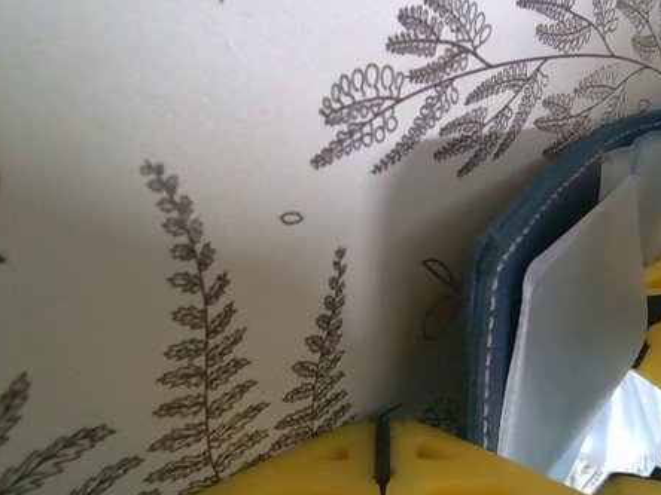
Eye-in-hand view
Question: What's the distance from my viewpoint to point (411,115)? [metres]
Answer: roughly 0.074m

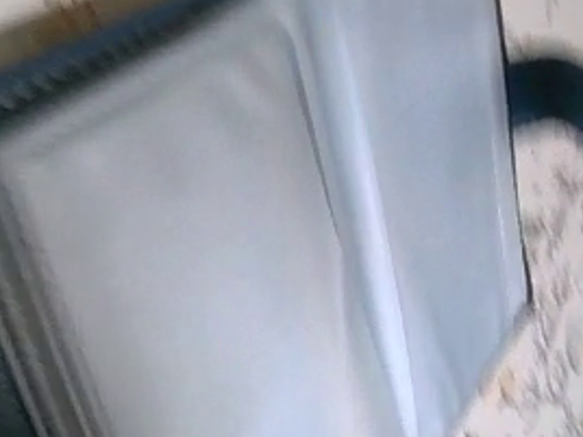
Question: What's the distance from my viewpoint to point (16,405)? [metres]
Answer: roughly 0.092m

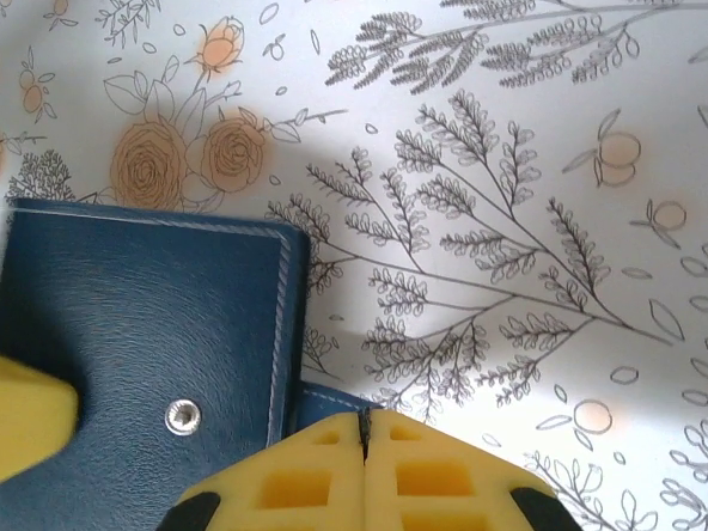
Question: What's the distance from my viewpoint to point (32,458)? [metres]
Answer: roughly 0.107m

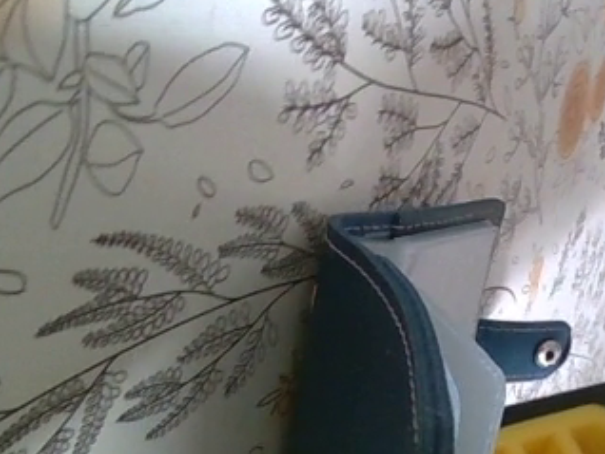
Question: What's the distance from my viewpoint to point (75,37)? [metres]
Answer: roughly 0.093m

